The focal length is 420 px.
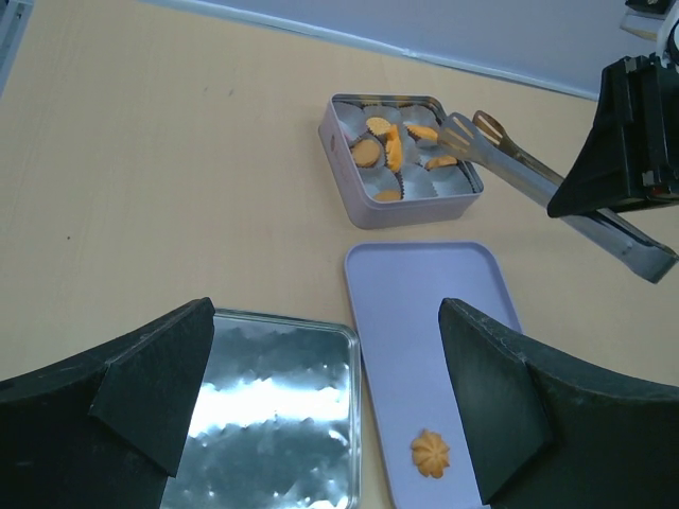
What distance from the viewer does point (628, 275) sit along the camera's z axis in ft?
2.117

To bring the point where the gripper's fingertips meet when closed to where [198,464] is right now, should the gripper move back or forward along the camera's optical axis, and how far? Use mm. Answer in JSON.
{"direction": "forward", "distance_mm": 207}

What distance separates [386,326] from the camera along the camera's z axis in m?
0.474

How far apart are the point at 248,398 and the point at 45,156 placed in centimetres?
34.0

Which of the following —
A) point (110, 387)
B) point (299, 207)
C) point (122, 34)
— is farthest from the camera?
point (122, 34)

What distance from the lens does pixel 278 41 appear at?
64.9 centimetres

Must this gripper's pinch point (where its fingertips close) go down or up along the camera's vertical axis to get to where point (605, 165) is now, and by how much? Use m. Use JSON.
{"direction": "up", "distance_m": 0.087}

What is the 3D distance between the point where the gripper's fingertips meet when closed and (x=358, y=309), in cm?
32.6

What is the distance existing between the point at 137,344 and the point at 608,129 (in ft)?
1.112

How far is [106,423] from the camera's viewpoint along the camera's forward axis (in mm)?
83

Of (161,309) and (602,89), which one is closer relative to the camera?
(602,89)

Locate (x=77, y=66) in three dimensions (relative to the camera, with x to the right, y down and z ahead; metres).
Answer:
(-0.328, -0.241, 0.510)

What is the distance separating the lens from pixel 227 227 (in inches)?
18.54

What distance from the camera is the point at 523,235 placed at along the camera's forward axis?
0.613 meters

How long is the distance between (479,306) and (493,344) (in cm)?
44.9

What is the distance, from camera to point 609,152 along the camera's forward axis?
0.994ft

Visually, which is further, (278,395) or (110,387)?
(278,395)

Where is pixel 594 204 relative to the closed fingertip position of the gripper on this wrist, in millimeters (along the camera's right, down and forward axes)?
(200, -60, 167)

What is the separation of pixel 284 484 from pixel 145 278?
23.9cm

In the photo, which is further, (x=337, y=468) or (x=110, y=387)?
(x=337, y=468)

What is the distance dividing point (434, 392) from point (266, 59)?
0.524 metres

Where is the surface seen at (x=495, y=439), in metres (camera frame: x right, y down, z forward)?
(0.037, 0.044, 0.100)

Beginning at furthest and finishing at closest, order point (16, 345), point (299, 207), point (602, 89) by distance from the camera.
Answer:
1. point (299, 207)
2. point (16, 345)
3. point (602, 89)

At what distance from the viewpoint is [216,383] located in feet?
1.284

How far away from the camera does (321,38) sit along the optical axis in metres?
0.689

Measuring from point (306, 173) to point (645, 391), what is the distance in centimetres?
50.5

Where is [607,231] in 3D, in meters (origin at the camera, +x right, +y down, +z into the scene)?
(0.213, -0.023, 0.330)
